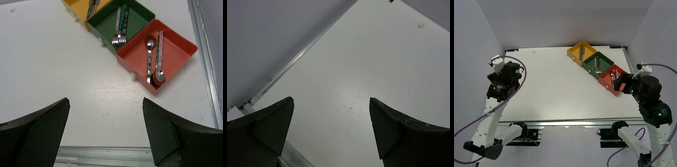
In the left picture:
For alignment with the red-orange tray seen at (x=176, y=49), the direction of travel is right.
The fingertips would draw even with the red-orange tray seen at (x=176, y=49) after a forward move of 32.9 cm.
